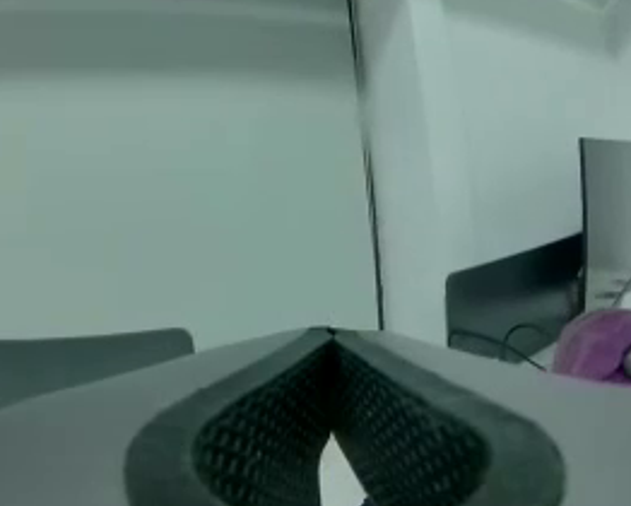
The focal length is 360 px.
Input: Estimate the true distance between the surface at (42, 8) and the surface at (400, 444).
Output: 36.8 inches or so.
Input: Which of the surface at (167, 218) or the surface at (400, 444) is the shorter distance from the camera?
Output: That would be the surface at (400, 444).
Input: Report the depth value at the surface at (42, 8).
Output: It's about 21.7 inches away.
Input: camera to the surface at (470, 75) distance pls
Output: Estimated at 28.5 inches.
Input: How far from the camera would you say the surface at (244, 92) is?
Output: That's 28.8 inches.
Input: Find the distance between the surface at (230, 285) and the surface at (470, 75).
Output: I get 28.4 inches.
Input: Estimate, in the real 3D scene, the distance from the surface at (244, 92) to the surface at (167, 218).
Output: Best guess: 12.5 inches.
